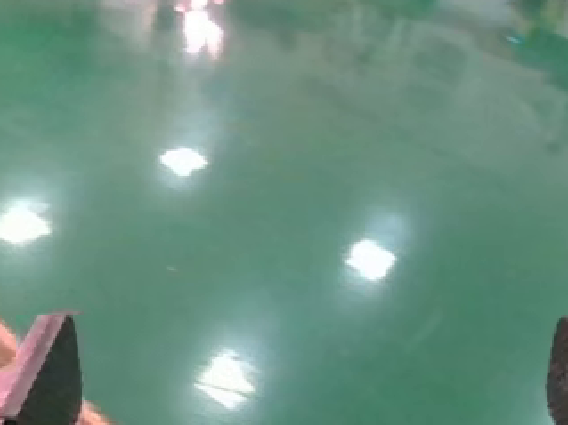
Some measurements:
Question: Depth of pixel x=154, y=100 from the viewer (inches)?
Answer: 120.6 in

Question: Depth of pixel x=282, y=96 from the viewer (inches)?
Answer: 132.3 in

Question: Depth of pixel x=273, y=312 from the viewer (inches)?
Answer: 85.6 in

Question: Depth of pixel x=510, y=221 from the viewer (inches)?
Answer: 116.1 in

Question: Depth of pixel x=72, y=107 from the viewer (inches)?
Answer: 112.7 in

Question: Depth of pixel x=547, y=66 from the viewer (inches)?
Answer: 185.0 in

